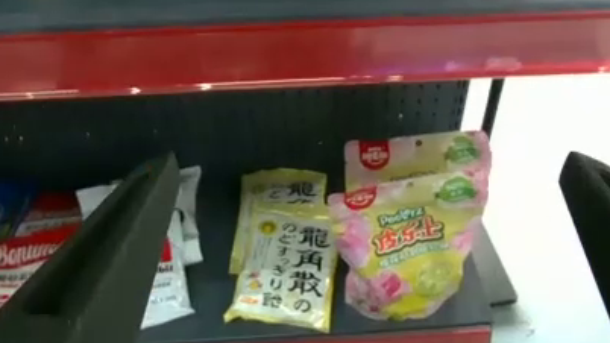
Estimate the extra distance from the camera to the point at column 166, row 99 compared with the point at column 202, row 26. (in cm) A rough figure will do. 42
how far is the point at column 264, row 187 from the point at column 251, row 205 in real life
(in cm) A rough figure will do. 4
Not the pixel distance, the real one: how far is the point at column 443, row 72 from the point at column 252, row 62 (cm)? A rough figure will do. 12
